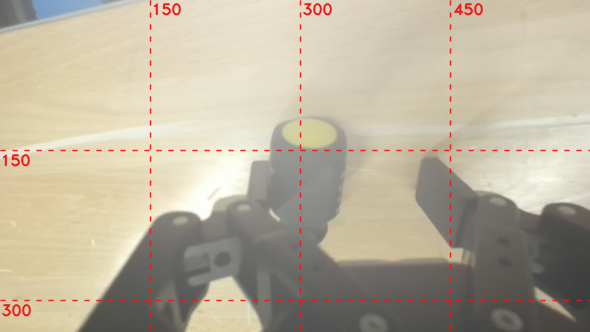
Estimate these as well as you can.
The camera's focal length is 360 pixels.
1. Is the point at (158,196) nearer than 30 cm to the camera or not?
Yep.
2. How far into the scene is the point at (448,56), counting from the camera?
About 15.4 cm.
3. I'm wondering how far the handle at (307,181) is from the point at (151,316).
About 8.4 cm.
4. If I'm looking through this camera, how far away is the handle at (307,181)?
About 14.8 cm.
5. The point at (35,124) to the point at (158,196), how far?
About 8.0 cm.
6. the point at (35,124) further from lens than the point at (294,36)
Yep.
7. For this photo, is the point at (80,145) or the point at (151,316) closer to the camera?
The point at (151,316).
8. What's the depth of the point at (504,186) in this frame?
About 17.2 cm.
